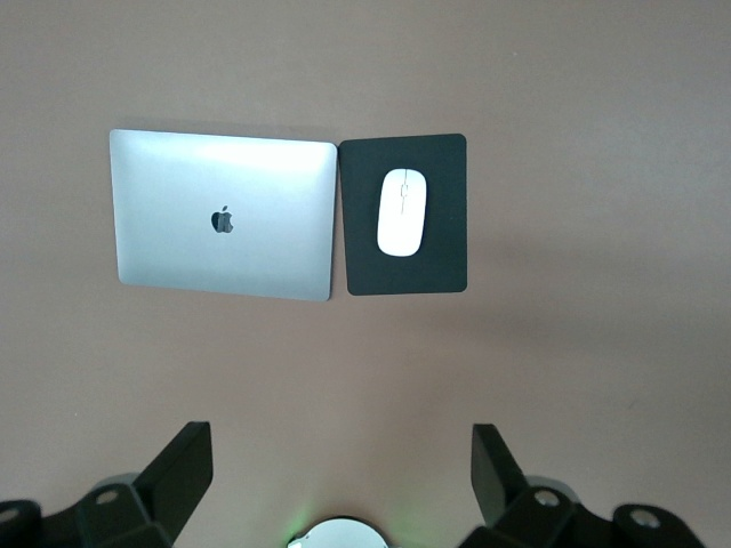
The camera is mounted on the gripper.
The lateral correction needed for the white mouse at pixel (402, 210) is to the right.
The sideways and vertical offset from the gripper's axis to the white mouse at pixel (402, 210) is 5.3 cm right and 11.4 cm up.
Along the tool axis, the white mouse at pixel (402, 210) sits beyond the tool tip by 41.7 cm.
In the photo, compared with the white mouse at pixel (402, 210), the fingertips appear lower.
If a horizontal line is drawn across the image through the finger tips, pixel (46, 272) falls above it.
